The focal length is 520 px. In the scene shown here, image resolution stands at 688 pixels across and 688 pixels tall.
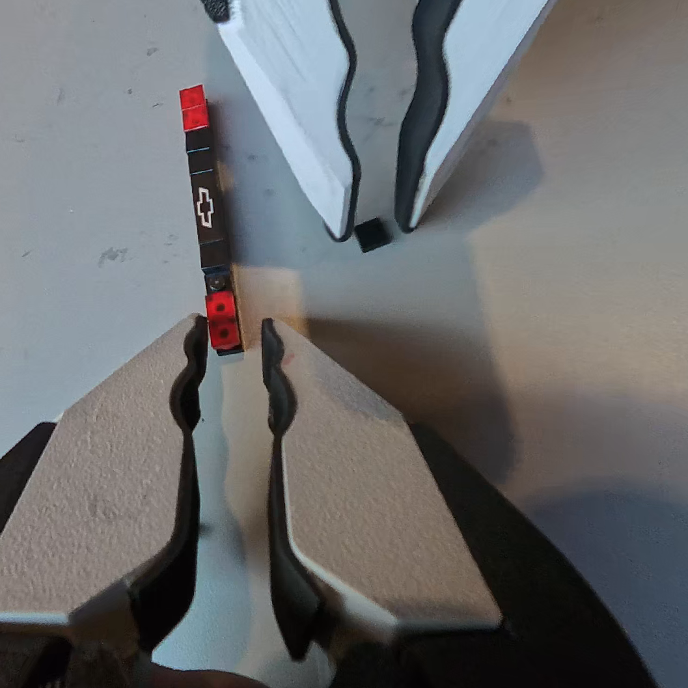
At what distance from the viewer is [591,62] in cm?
17.8

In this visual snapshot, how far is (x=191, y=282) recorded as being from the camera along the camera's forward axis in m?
0.159

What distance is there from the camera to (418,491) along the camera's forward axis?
0.084 meters

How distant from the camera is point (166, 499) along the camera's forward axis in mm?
74

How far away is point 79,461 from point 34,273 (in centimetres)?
11.1

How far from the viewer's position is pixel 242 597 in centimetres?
13.3

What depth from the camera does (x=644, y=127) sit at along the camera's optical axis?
0.171 metres

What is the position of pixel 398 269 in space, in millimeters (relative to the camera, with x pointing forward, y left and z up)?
(160, -14, 21)

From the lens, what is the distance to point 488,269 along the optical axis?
16.0 centimetres

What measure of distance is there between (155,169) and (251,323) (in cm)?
6.5

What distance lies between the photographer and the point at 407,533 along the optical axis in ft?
0.251

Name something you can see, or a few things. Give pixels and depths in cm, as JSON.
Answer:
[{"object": "cube", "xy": [371, 233], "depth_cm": 16.1}, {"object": "long black Lego strip", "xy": [207, 207], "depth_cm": 15.6}]

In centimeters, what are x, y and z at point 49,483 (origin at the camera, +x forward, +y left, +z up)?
(7.3, 4.6, -2.2)
